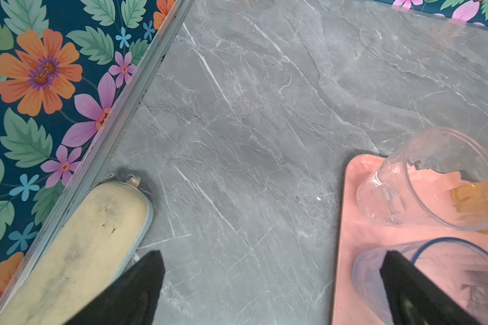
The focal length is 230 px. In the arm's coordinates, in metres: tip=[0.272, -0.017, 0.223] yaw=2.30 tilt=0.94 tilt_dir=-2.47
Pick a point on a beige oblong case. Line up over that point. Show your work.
Beige oblong case: pixel (86, 257)
Where the gripper would land: (265, 258)
Error right in the image: about -0.184 m
Error up in the image: about 0.002 m
Image right, in the arm's axes = (cos(yaw), sin(yaw)) = (cos(2.30), sin(2.30)) = (-0.666, 0.746)
Image up, in the arm's axes = (-sin(yaw), cos(yaw)) = (-0.746, -0.666)
Move = error right * image right + error up * image up = -0.184 * (-0.666, 0.746) + 0.002 * (-0.746, -0.666) = (0.121, -0.139) m
Target = tip + move = (0.272, -0.017) + (0.121, -0.139) = (0.393, -0.156) m
Length of the move = sqrt(0.121^2 + (-0.139)^2) = 0.184 m
Lined up before the move (within 0.02 m)? 0.184 >= 0.02, so no
